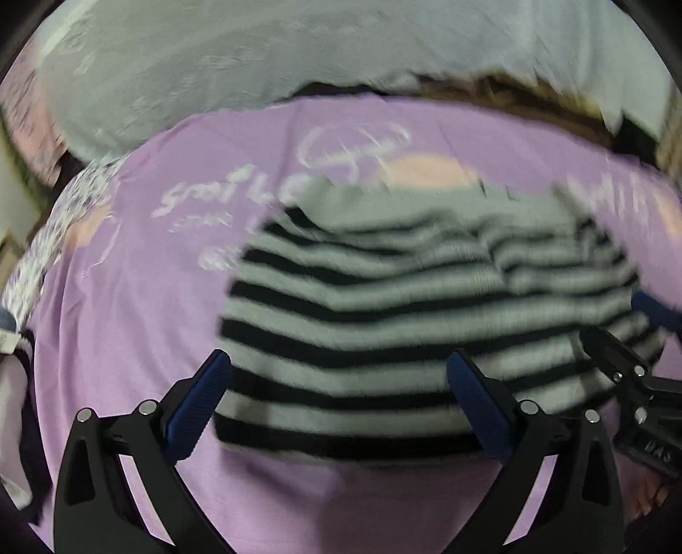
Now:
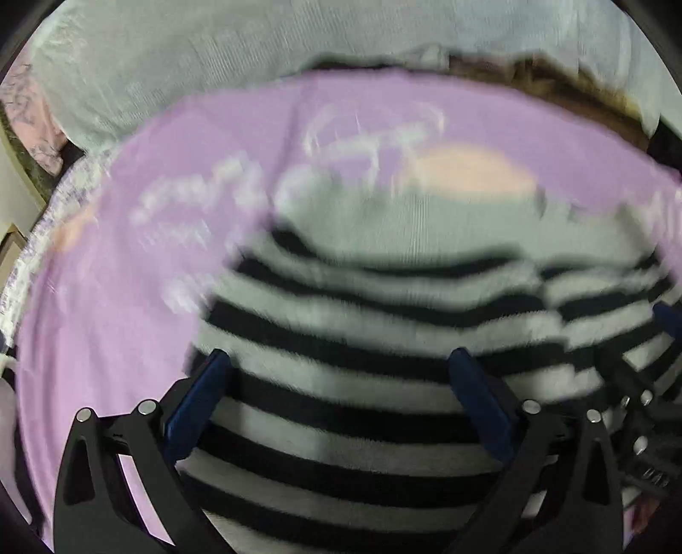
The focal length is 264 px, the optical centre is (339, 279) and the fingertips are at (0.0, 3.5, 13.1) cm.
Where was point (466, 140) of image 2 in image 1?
[427, 148]
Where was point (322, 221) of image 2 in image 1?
[320, 206]
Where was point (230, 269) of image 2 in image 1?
[253, 241]
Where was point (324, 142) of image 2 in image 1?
[314, 156]
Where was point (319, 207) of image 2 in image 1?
[317, 197]
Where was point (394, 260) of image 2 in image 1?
[377, 235]
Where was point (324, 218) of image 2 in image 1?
[321, 204]
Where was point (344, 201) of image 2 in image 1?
[334, 193]
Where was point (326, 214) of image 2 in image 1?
[322, 201]
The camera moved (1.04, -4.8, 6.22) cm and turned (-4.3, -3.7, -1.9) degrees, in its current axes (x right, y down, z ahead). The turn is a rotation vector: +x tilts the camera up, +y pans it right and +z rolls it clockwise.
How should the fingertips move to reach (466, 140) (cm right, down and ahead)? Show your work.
Same point in image 1: (427, 148)
Lens distortion: too large to triangulate
Estimated depth ≈ 23.5 cm
Right of the camera ≈ 13.9 cm
Down from the camera ≈ -15.3 cm
From the fingertips = (right, down, depth) − fingertips = (13.9, -15.3, 23.5) − (0.0, 3.5, 13.1) = (13.9, -18.8, 10.4) cm
Between the fingers? no
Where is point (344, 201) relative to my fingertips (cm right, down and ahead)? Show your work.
Same point in image 1: (334, 193)
Lens distortion: too large to triangulate
Estimated depth ≈ 16.7 cm
Right of the camera ≈ 0.4 cm
Down from the camera ≈ -5.1 cm
From the fingertips = (right, down, depth) − fingertips = (0.4, -5.1, 16.7) − (0.0, 3.5, 13.1) = (0.4, -8.6, 3.6) cm
Between the fingers? no
